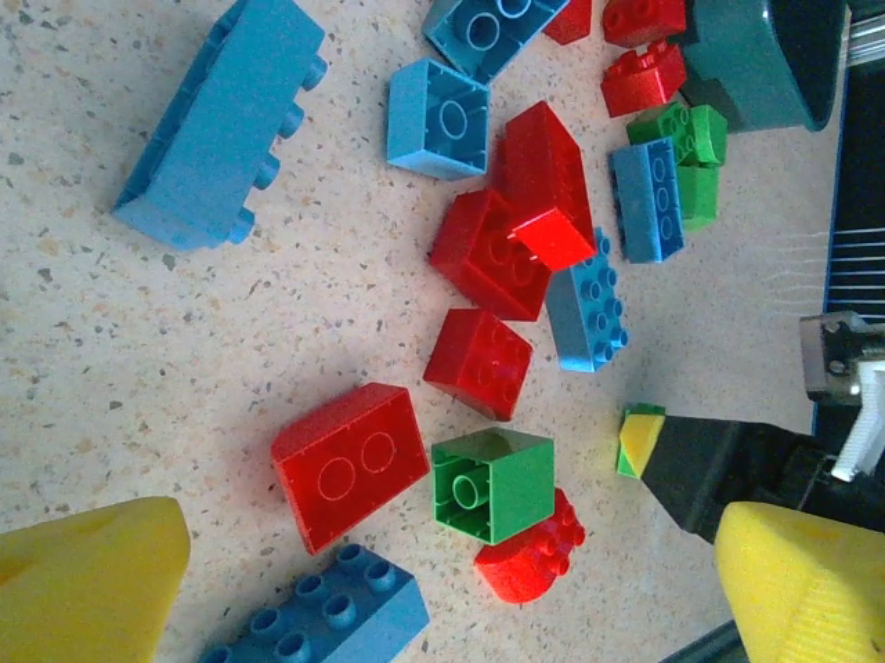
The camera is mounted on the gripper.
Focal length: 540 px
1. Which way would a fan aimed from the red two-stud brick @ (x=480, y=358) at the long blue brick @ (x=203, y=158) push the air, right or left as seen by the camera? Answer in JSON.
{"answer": "left"}
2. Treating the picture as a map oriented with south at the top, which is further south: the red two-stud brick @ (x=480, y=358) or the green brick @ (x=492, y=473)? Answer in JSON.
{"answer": "the red two-stud brick"}
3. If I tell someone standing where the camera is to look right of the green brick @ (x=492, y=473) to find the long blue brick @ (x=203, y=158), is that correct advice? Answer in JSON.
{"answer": "no"}
